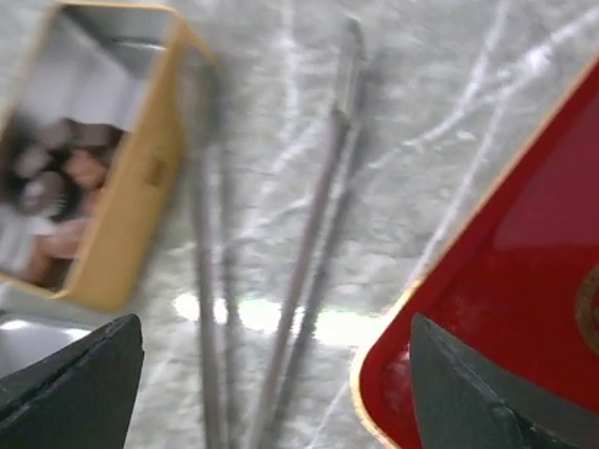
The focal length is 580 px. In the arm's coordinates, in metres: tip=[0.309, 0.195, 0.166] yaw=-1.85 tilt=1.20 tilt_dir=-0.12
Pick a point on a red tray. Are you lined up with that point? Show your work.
Red tray: pixel (596, 270)
Going straight down, the gripper lands at: (405, 382)
Gap right in the picture ≈ 0.093 m
Gap up in the picture ≈ 0.048 m
Picture right, in the arm's axes = (cos(yaw), sin(yaw)) = (cos(-1.85), sin(-1.85)) = (-0.276, -0.961)
Picture up, in the arm's axes = (-sin(yaw), cos(yaw)) = (0.961, -0.276)
Move = gap right × picture right + gap up × picture up = 0.093 × (-0.276, -0.961) + 0.048 × (0.961, -0.276) = (0.020, -0.103) m
New position = tip + move = (0.309, 0.195) + (0.020, -0.103) = (0.329, 0.092) m
Distance to move = √(0.020² + (-0.103)²) = 0.105 m
Lined up (within 0.02 m)? 0.105 ≥ 0.02, so no
